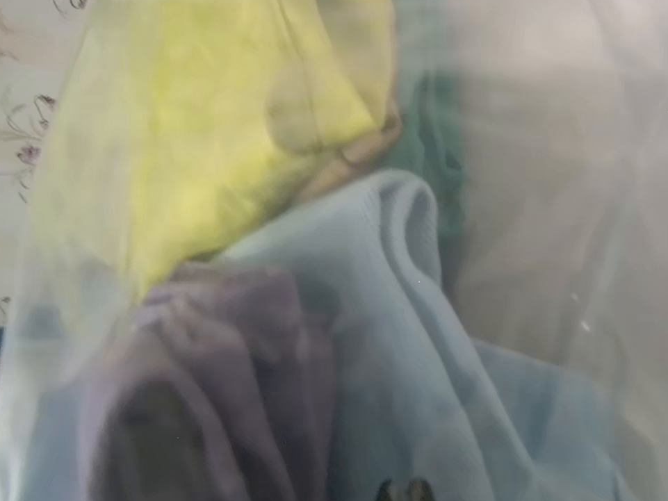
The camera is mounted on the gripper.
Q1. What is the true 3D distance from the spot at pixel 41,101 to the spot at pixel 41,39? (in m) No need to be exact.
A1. 0.07m

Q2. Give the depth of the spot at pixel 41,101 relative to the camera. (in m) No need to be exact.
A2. 0.60m

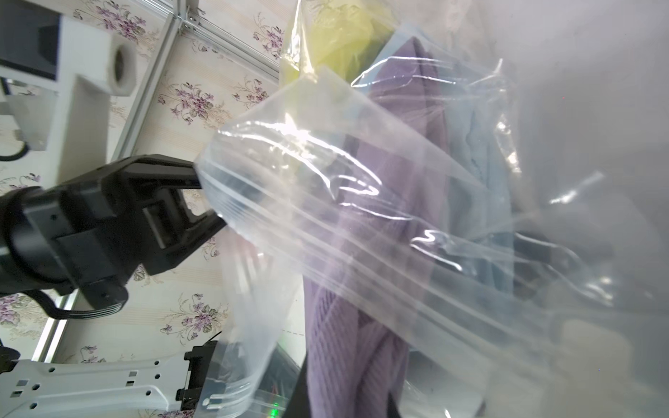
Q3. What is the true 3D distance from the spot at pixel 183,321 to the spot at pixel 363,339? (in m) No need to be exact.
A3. 0.76m

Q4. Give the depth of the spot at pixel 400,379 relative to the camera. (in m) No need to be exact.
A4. 0.07m

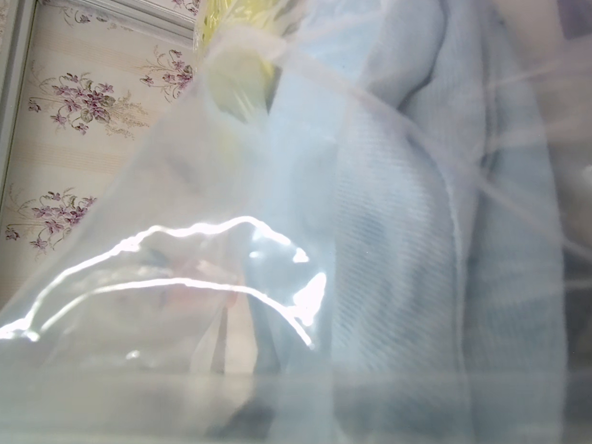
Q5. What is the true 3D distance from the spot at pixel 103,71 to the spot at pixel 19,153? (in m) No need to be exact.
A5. 0.21m

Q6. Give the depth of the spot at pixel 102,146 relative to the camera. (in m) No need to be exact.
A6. 0.74m

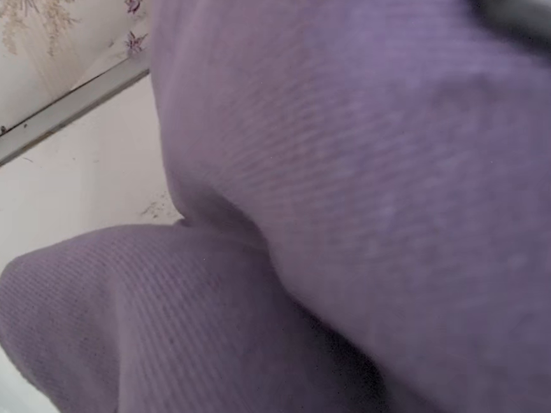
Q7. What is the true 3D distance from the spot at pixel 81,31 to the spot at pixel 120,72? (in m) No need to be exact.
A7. 0.05m

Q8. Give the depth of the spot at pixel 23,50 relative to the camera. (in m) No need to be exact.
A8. 0.29m

